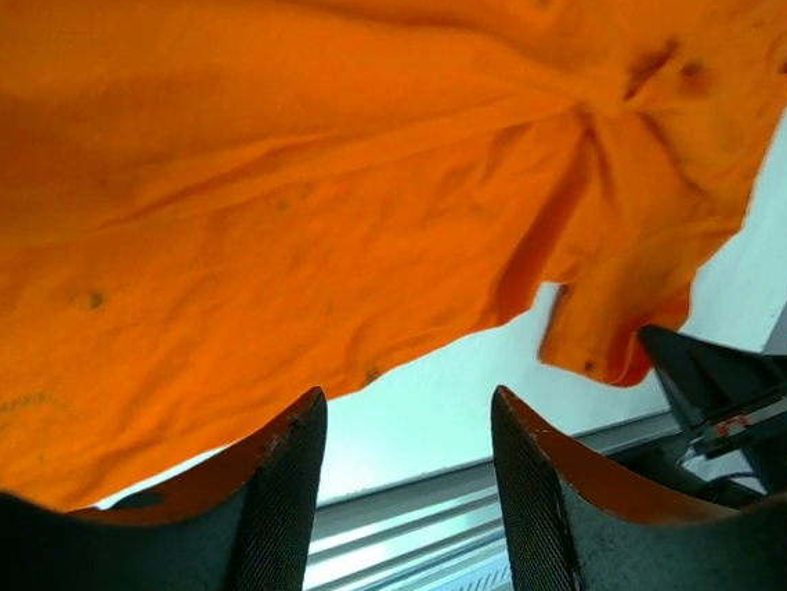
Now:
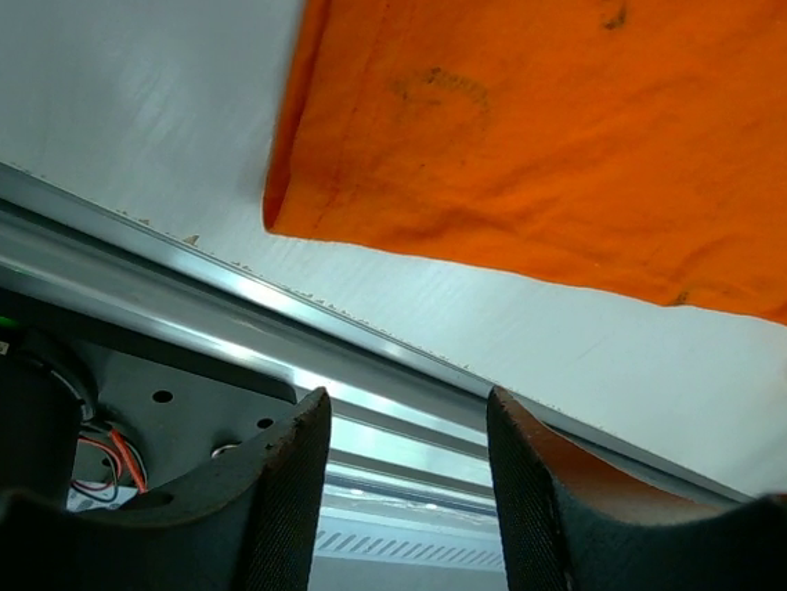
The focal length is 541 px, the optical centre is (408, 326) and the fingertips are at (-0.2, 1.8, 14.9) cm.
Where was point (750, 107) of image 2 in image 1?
[276, 258]
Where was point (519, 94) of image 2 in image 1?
[70, 377]
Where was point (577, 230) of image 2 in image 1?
[223, 401]
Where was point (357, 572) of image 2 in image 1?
out of view
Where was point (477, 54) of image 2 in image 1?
[7, 383]
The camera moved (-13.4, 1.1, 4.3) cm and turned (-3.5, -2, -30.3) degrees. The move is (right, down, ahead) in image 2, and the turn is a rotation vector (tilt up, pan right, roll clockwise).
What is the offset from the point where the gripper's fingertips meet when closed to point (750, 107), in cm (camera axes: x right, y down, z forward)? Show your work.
Match in image 1: (276, 258)
Lens distortion: small
Without the rotation = (276, 258) rotated by (3.5, 2, 30.3) degrees = (354, 173)
Shift in x = 354 - 750 = -396 px
Pixels from centre = 354 - 408 = -54 px
Depth = (focal length × move right - pixels from centre × move ahead) / shift = (541 × (-13.4) - (-54) × 4.3) / (-396) = (-7249.4 - (-232.2)) / (-396) = -7017.2 / (-396) = 17.7 cm
Right of the camera ≈ 11.4 cm
Down from the camera ≈ -7.3 cm
Offset = (right, down, depth) - fingertips = (11.4, -7.3, 17.7) - (-0.2, 1.8, 14.9) = (11.6, -9.1, 2.8) cm
Would closing now pinch that exact spot? no
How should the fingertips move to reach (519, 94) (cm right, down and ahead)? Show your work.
Match in image 1: (70, 377)
Lens distortion: small
Without the rotation = (70, 377) rotated by (3.5, 2, 30.3) degrees = (121, 175)
Shift in x = 121 - 519 = -398 px
Pixels from centre = 121 - 408 = -287 px
Depth = (focal length × move right - pixels from centre × move ahead) / shift = (541 × (-13.4) - (-287) × 4.3) / (-398) = (-7249.4 - (-1234.1)) / (-398) = -6015.3 / (-398) = 15.1 cm
Right of the camera = (x - centre x) × depth / focal length = (519 - 408) × 15.1 / 541 = 3.1 cm
Down from the camera = (y - centre y) × depth / focal length = (94 - 326) × 15.1 / 541 = -6.5 cm
Offset = (right, down, depth) - fingertips = (3.1, -6.5, 15.1) - (-0.2, 1.8, 14.9) = (3.3, -8.3, 0.2) cm
Would closing now pinch that exact spot? no
